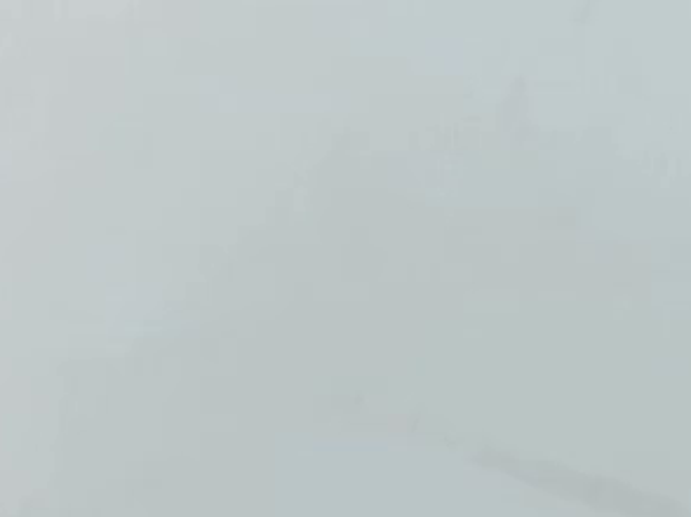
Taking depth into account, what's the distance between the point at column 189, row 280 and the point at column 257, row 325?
0.6 in
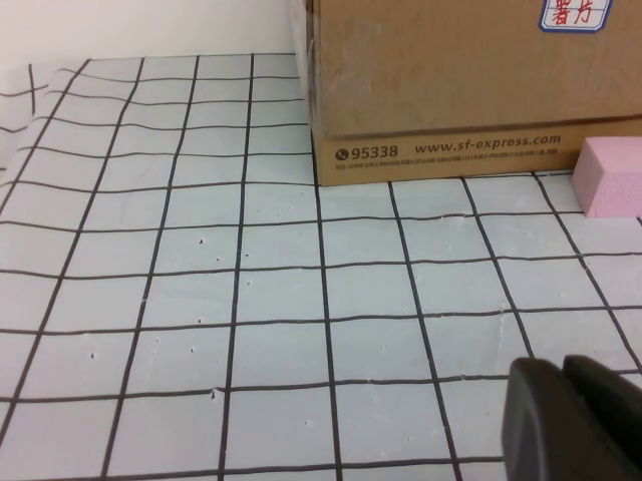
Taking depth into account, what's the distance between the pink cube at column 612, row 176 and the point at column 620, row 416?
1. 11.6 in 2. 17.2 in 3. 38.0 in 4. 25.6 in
1
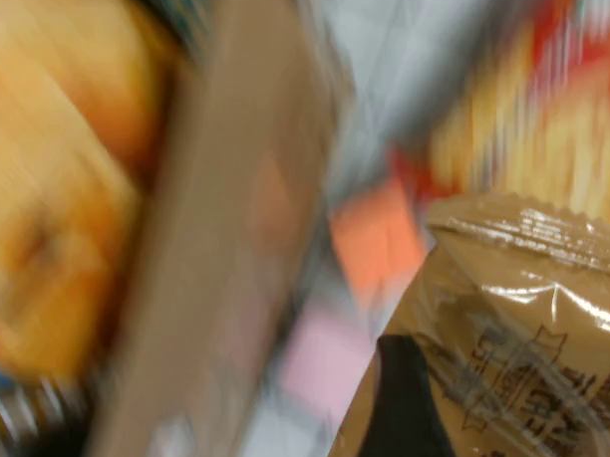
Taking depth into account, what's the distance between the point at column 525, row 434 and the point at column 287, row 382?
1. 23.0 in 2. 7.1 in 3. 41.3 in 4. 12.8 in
2
